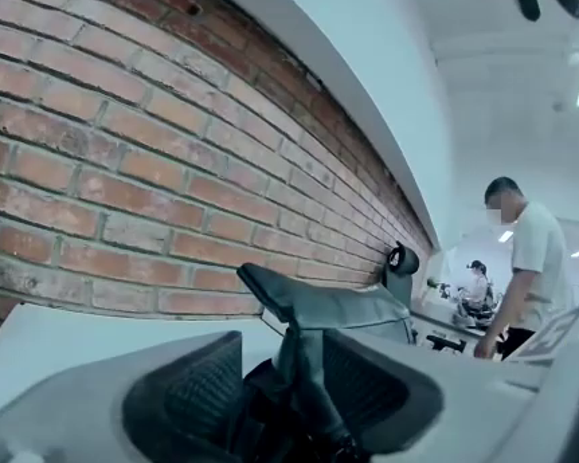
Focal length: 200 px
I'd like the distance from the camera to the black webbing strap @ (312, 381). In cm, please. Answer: Relative to the camera, the black webbing strap @ (312, 381) sits at a depth of 10.0 centimeters.
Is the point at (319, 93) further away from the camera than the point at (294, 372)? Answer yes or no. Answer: yes
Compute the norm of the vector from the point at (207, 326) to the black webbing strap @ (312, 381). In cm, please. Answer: The Euclidean distance from the point at (207, 326) to the black webbing strap @ (312, 381) measures 38.7 centimeters.
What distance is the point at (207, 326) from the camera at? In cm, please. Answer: The point at (207, 326) has a depth from the camera of 40.9 centimeters.
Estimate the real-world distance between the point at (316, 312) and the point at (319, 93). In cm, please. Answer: The estimated distance from the point at (319, 93) to the point at (316, 312) is 63.2 centimeters.
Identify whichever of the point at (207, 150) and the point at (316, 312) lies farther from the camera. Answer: Seen from the camera, of the point at (207, 150) and the point at (316, 312) the further one is the point at (207, 150).
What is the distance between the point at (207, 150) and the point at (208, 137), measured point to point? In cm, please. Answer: The segment joining the point at (207, 150) and the point at (208, 137) has a length of 2.7 centimeters.
